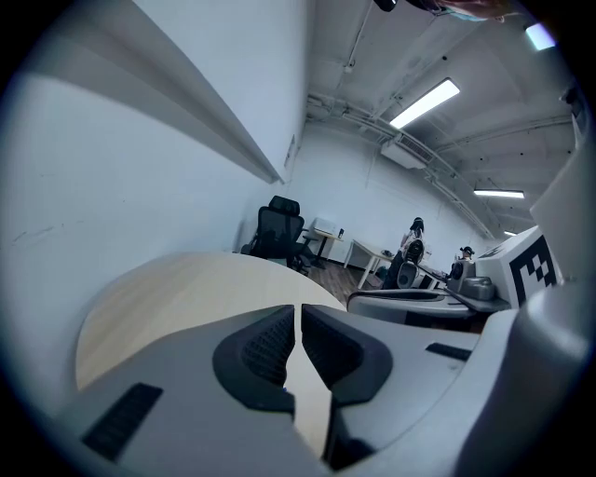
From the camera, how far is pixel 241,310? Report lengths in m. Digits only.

0.46

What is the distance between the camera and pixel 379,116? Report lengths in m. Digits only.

1.78

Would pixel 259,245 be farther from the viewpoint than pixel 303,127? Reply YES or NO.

NO

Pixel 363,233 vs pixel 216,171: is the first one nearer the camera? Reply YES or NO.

NO

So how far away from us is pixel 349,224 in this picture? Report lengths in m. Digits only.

3.36

